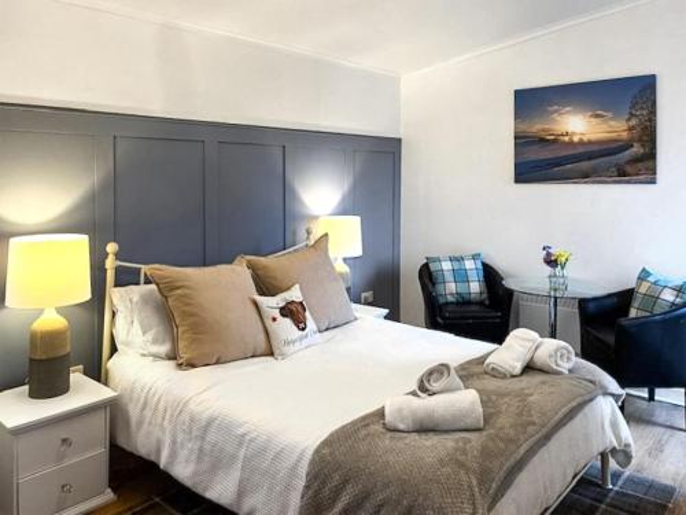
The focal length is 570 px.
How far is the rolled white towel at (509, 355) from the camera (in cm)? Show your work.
Edges: (530, 330), (496, 376)
True size ≈ 24.8 cm
Apparent size = √((530 - 496)² + (376 - 330)²) = 57 px
Depth = focal length × true size / apparent size = 570 × 24.8 / 57 = 248.0 cm
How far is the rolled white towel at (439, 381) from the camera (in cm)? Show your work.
Edges: (415, 391), (463, 382)
True size ≈ 18.0 cm
Apparent size = √((463 - 415)² + (391 - 382)²) = 49 px
Depth = focal length × true size / apparent size = 570 × 18.0 / 49 = 209.4 cm
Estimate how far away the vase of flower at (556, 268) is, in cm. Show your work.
Edges: (552, 246), (552, 296)
True size ≈ 34.2 cm
Apparent size = 296 - 246 = 50 px
Depth = focal length × true size / apparent size = 570 × 34.2 / 50 = 389.9 cm
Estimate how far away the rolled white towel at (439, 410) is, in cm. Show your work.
Edges: (384, 413), (483, 409)
True size ≈ 32.7 cm
Apparent size = √((483 - 384)² + (413 - 409)²) = 99 px
Depth = focal length × true size / apparent size = 570 × 32.7 / 99 = 188.3 cm
